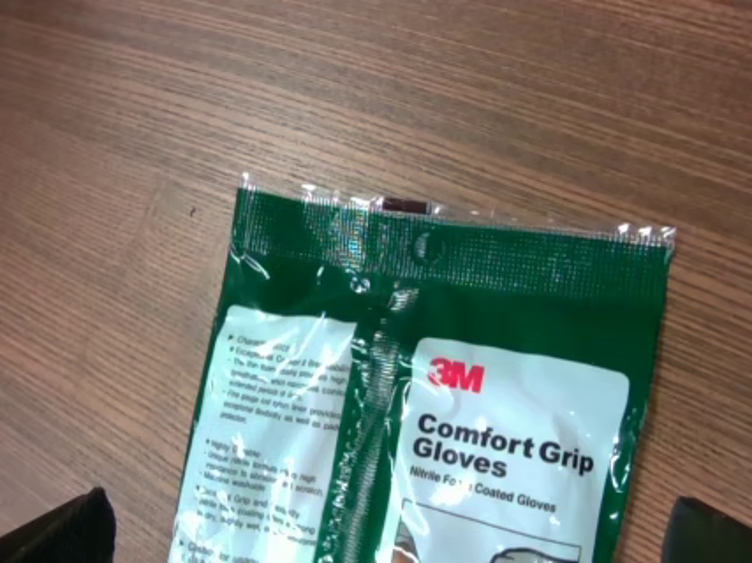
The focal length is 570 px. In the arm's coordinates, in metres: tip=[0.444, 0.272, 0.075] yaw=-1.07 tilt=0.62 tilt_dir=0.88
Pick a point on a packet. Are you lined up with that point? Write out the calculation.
Packet: pixel (427, 375)
Going straight down, the gripper lands at: (451, 474)
Offset right in the image ≈ -0.007 m
Offset up in the image ≈ 0.027 m
Image right, in the arm's axes = (cos(yaw), sin(yaw)) = (cos(-1.07), sin(-1.07)) = (0.480, -0.877)
Image up, in the arm's axes = (-sin(yaw), cos(yaw)) = (0.877, 0.480)
Move = offset right · image right + offset up · image up = -0.007 · (0.480, -0.877) + 0.027 · (0.877, 0.480) = (0.020, 0.019) m
Target = tip + move = (0.444, 0.272) + (0.020, 0.019) = (0.464, 0.291) m
Length of the move = √(0.020² + 0.019²) = 0.028 m
Lined up (within 0.02 m)? 0.028 ≥ 0.02, so no
